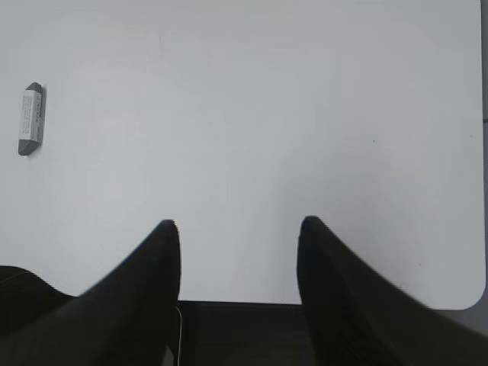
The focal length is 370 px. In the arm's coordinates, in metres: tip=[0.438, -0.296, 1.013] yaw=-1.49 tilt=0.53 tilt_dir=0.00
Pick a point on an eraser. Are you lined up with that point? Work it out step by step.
Eraser: at (31, 121)
Spot straight below the gripper: (226, 221)
Offset right in the image ≈ -0.168 m
Offset up in the image ≈ 0.089 m
Image right, in the arm's axes = (cos(yaw), sin(yaw)) = (cos(-1.49), sin(-1.49)) = (0.081, -0.997)
Image up, in the arm's axes = (-sin(yaw), cos(yaw)) = (0.997, 0.081)
Move = offset right · image right + offset up · image up = -0.168 · (0.081, -0.997) + 0.089 · (0.997, 0.081) = (0.075, 0.175) m
New position = tip + move = (0.438, -0.296) + (0.075, 0.175) = (0.513, -0.121) m
Distance to move = √(0.075² + 0.175²) = 0.190 m
Lined up (within 0.02 m)? 0.190 ≥ 0.02, so no
